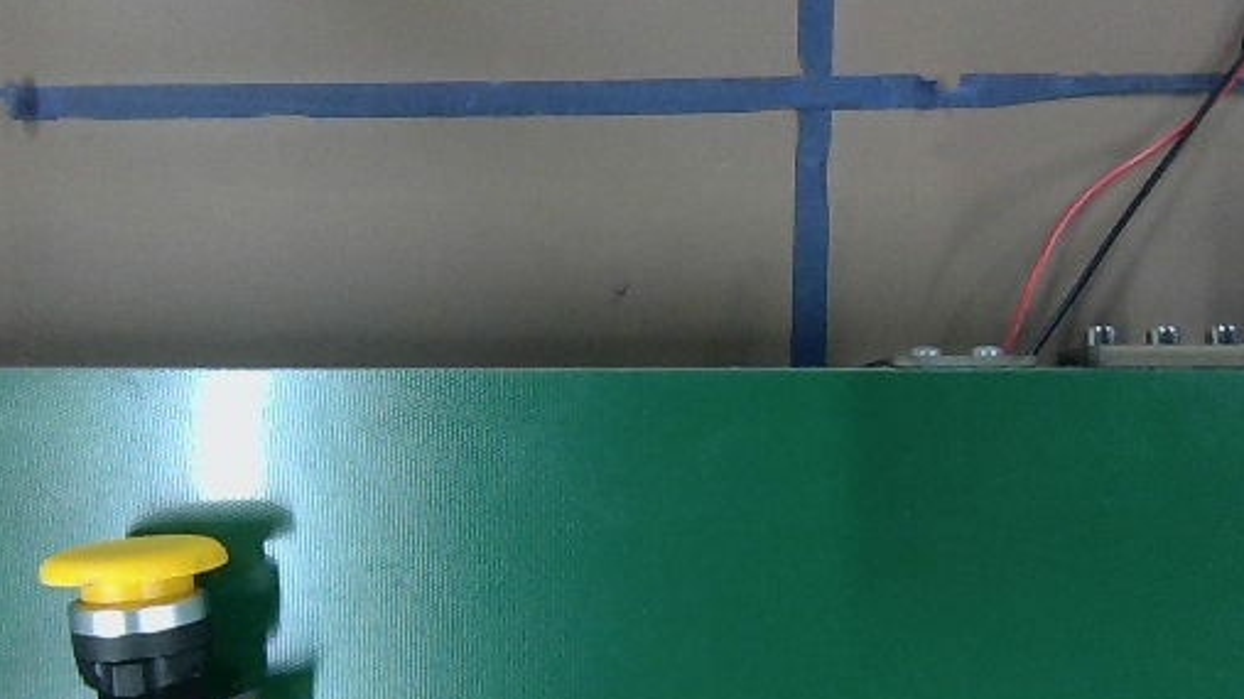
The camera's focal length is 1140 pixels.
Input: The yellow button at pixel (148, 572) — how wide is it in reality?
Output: 1.5 cm
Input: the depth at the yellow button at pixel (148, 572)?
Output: 26.0 cm
